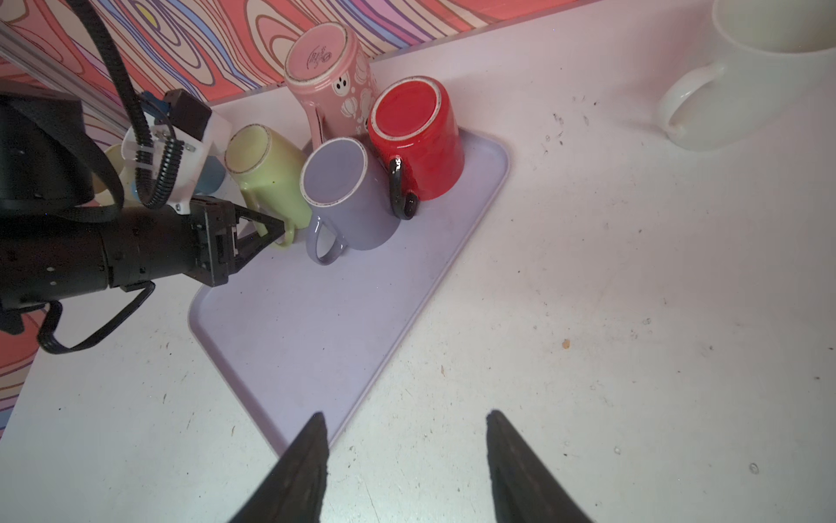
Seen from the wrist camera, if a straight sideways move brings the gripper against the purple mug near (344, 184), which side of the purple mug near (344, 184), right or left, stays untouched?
left
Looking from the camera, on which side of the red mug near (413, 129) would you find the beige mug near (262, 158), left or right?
left
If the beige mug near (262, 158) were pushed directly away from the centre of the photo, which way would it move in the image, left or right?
left
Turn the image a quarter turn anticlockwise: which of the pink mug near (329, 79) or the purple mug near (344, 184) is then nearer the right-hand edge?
the purple mug
